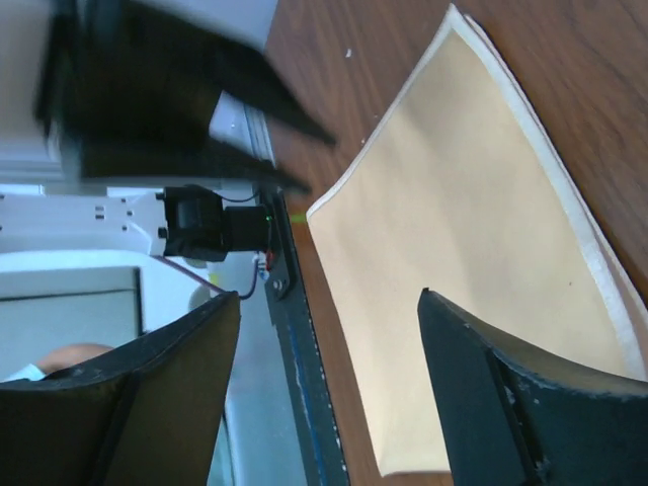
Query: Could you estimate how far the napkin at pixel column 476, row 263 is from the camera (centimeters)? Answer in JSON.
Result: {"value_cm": 23.6}
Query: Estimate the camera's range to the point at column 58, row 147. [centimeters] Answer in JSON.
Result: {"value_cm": 16.4}
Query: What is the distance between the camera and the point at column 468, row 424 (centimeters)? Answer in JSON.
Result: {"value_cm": 9.6}
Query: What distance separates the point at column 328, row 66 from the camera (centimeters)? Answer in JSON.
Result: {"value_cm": 40.1}
